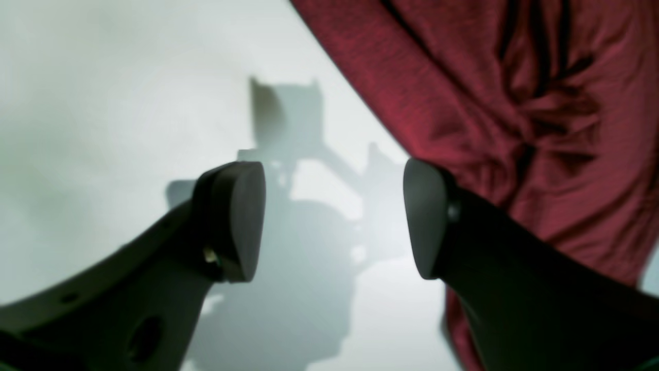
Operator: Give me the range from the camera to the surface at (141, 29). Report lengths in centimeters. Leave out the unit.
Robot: 12.7
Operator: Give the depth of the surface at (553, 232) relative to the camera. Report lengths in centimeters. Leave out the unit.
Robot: 24.0
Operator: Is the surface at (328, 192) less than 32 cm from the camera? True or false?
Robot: true
